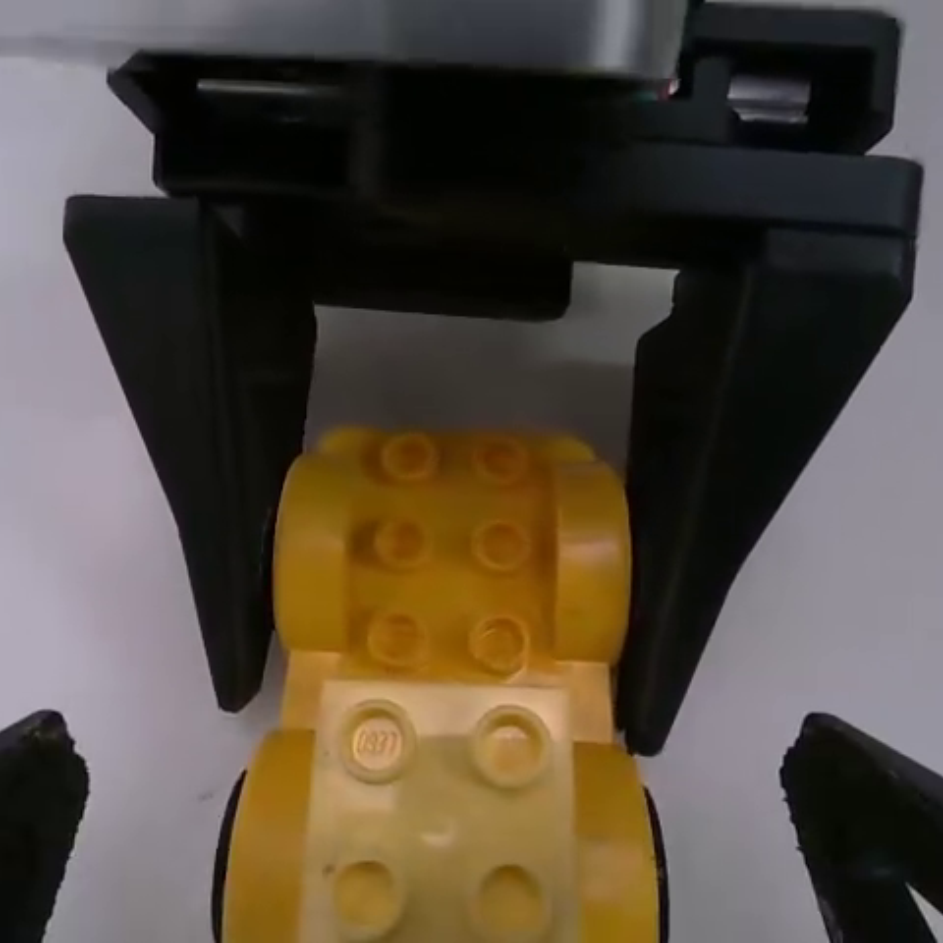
Q1. Depth of the studded car seen at x=444, y=749 from the viewer?
A1. 3.8 in.

